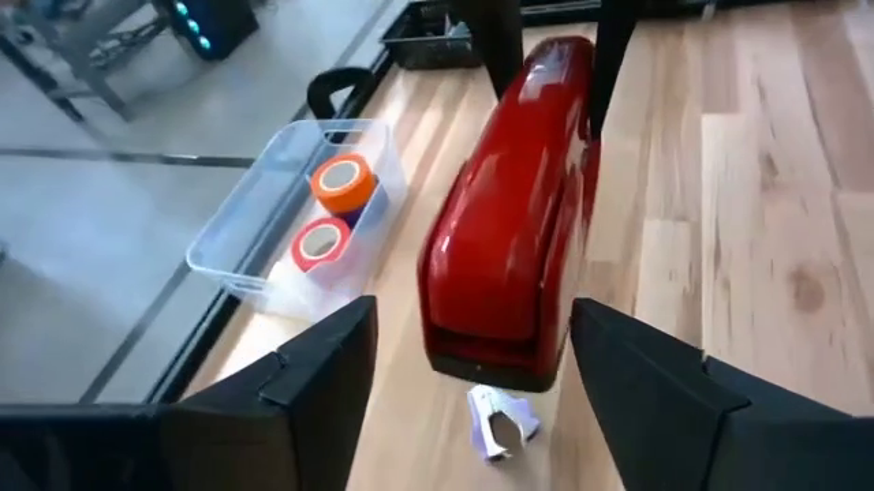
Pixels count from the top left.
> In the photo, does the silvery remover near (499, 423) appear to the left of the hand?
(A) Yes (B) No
B
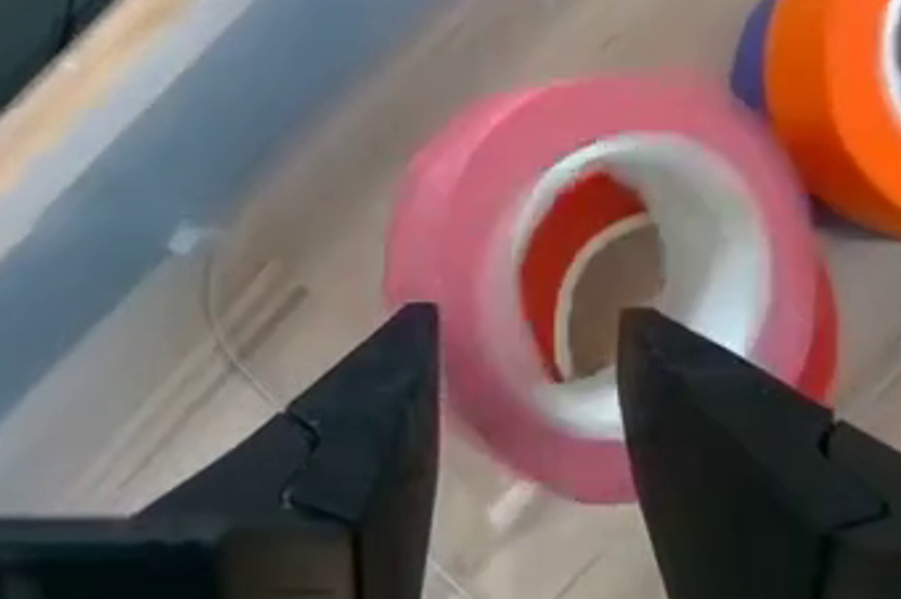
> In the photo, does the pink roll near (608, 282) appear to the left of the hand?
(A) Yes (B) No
B
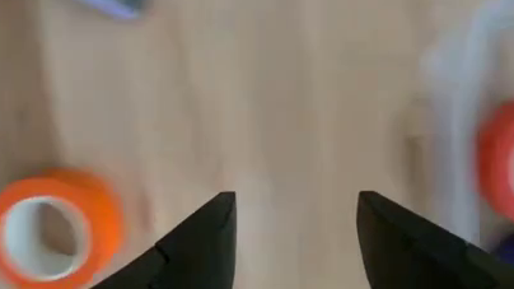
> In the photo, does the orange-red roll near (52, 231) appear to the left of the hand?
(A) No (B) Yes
B
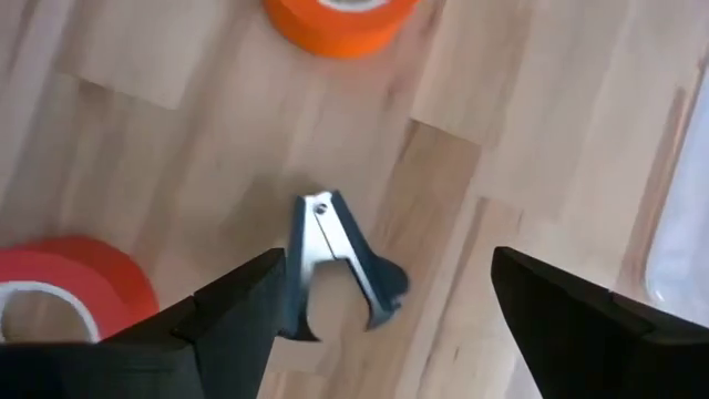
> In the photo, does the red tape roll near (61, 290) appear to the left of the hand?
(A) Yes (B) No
A
